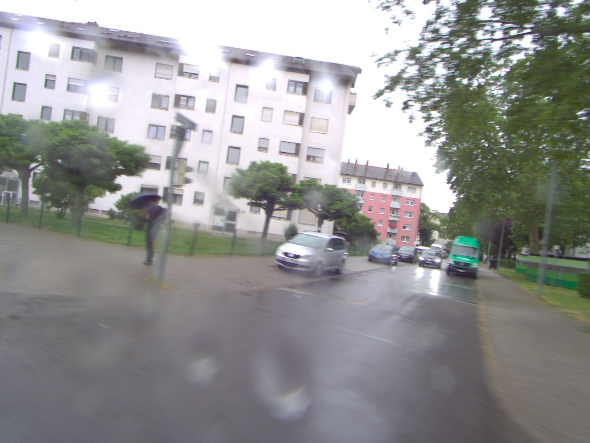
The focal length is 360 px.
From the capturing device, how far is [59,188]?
20.9 meters

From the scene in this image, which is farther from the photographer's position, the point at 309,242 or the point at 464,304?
the point at 309,242

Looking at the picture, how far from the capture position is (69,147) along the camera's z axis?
15125 mm

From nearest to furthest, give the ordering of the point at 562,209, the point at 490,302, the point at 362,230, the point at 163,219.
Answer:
the point at 163,219 < the point at 490,302 < the point at 562,209 < the point at 362,230

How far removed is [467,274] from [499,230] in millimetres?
39061

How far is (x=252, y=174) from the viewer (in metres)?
21.0

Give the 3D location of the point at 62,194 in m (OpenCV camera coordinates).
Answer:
(-13.62, -1.50, 21.29)

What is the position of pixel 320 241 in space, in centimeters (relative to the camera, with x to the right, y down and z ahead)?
(119, 91, 1687)

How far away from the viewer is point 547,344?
703cm

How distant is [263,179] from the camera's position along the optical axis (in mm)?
20085

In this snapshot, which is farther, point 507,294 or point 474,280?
point 474,280

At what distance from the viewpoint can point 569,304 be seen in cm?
1431

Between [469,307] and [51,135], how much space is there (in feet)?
55.9

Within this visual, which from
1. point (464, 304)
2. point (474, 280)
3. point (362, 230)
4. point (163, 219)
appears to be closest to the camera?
point (163, 219)

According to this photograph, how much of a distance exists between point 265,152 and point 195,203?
25.4 ft

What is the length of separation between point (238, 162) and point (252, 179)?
13845 millimetres

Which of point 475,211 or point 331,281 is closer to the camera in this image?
point 331,281

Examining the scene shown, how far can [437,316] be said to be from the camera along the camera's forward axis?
8984mm

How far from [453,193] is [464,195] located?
2.26 m

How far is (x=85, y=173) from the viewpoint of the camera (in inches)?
669

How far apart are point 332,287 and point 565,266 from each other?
23319mm

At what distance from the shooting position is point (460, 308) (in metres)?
11.1

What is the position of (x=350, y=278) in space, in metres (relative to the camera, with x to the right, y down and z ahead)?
(2.33, 2.34, 15.35)
